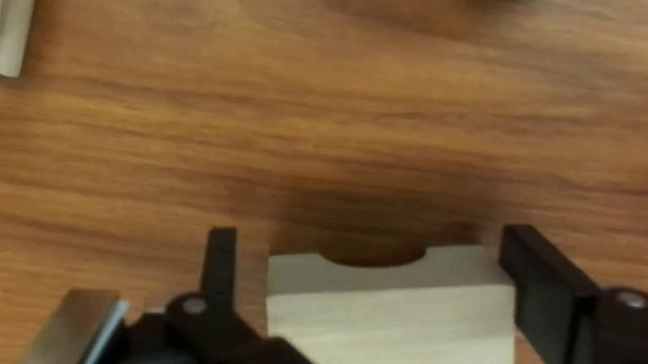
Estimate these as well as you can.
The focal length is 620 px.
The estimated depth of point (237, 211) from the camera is 18 centimetres.
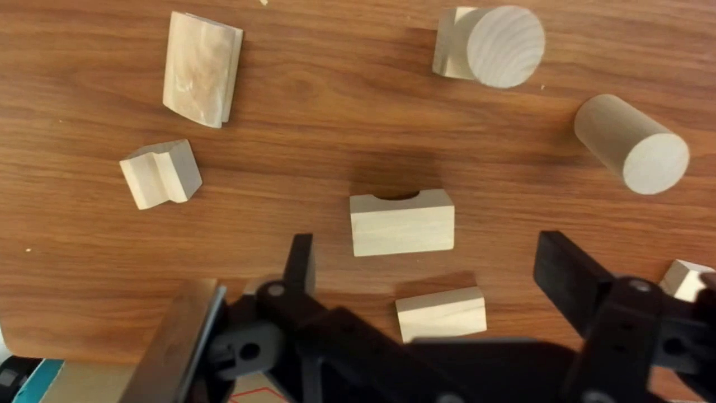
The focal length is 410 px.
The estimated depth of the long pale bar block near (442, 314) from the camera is 29 centimetres.
